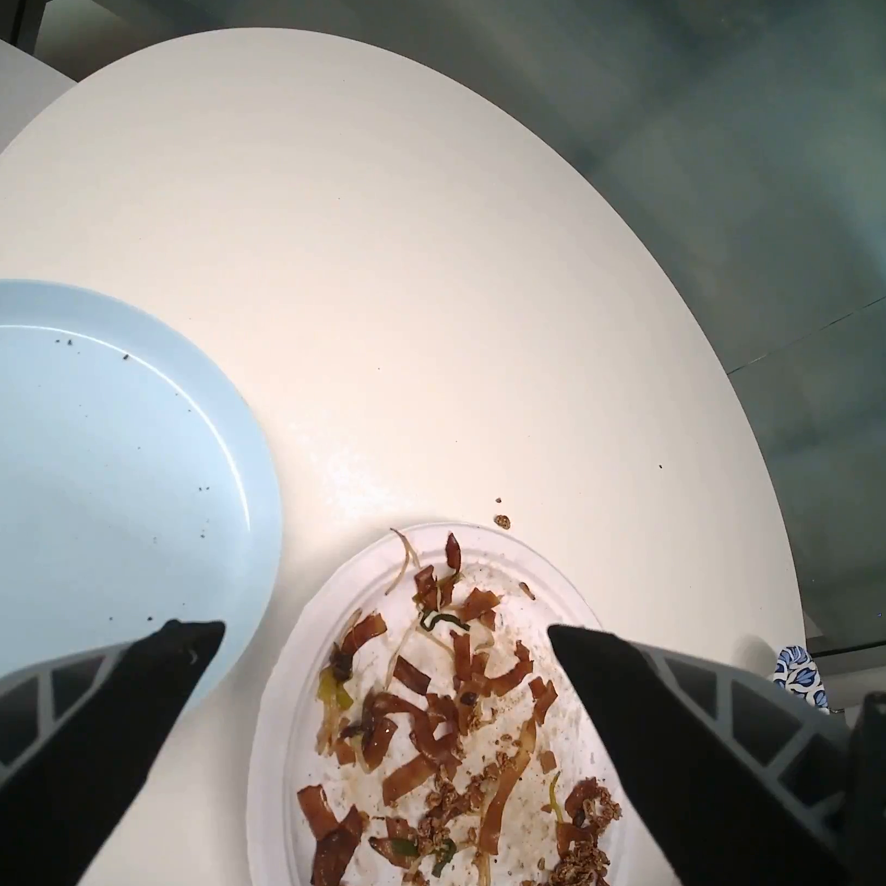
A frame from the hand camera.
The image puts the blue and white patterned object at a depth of 47.8 cm.
